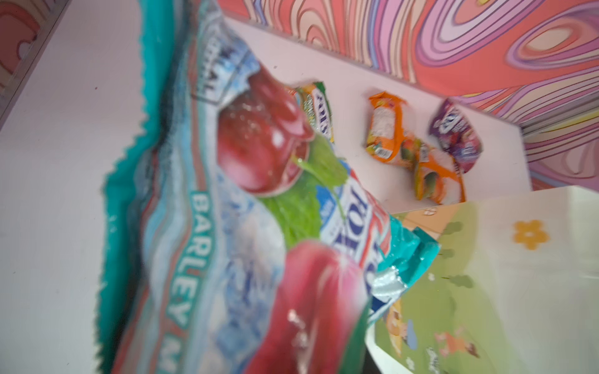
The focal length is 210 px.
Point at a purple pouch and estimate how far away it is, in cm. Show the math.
Position in the image: (452, 129)
Edges: (437, 113), (476, 159)
Span in pixels = √((476 − 437)² + (159 − 113)²) = 60 px
Real span ≈ 13.9 cm
Distance = focal length × real span ÷ span in pixels = 210 × 13.9 ÷ 60 = 48.6 cm
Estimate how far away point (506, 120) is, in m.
0.66
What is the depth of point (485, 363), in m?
0.20
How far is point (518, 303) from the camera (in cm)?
18.3
